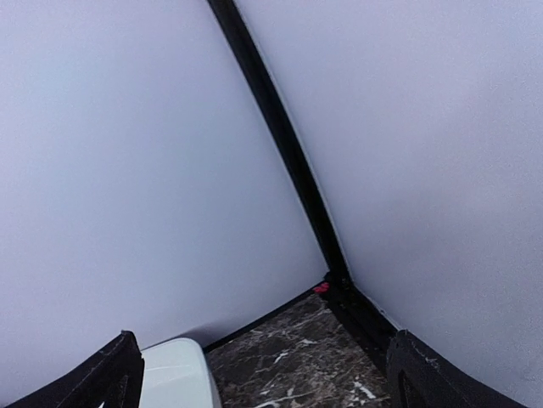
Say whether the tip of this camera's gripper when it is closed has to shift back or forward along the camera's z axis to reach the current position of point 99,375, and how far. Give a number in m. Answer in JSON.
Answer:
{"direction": "back", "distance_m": 0.028}

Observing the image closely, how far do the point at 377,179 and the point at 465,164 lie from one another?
127mm

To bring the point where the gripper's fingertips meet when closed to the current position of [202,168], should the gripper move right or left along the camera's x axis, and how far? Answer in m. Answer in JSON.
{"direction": "left", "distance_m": 0.094}

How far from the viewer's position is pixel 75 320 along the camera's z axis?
443 millimetres

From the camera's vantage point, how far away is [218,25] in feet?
1.234

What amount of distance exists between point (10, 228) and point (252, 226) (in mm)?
430

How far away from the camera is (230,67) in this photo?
15.86 inches

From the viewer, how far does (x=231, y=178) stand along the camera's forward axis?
0.455 m

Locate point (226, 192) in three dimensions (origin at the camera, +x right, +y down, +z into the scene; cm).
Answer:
(-5.9, -1.9, 45.9)

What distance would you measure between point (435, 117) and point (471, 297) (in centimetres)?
17.2

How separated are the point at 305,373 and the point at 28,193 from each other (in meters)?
0.519

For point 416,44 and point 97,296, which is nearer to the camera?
point 416,44

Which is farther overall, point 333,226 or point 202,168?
point 333,226

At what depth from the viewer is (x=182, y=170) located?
1.407ft

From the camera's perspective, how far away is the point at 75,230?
0.402 m

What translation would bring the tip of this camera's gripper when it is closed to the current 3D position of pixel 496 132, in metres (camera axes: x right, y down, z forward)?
(0.136, -0.094, 0.035)

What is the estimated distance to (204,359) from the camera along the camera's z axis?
1.278ft

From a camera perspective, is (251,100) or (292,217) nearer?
(251,100)

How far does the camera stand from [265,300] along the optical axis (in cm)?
54.3

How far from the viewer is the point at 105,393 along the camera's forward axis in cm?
6.9

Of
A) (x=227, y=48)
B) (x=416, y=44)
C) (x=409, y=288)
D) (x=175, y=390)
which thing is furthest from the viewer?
(x=175, y=390)

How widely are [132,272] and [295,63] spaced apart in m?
0.406

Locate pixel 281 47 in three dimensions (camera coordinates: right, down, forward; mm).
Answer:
(21, -191, 320)

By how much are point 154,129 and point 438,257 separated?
39.8cm

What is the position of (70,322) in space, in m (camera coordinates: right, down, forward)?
(-0.369, 0.226, 0.441)

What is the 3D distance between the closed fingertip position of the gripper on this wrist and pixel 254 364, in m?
0.407

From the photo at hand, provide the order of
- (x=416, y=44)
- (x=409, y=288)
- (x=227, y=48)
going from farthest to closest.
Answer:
(x=227, y=48)
(x=409, y=288)
(x=416, y=44)
